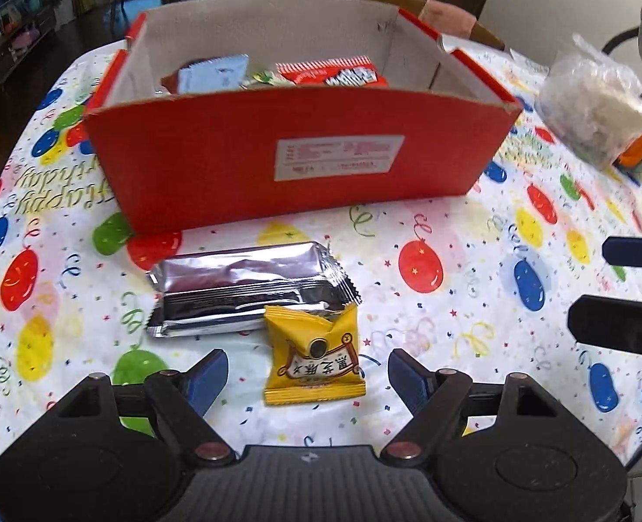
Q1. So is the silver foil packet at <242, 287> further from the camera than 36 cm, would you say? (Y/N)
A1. N.

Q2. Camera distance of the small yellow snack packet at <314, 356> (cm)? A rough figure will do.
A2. 16 cm, roughly.

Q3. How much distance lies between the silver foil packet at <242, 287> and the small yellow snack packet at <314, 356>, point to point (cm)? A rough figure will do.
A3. Close to 6 cm.

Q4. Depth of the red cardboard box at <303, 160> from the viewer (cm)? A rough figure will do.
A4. Maybe 19 cm.

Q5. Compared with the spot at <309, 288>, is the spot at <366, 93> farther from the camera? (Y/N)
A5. N.

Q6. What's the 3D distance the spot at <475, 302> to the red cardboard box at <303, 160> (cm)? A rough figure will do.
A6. Around 16 cm, point to point.

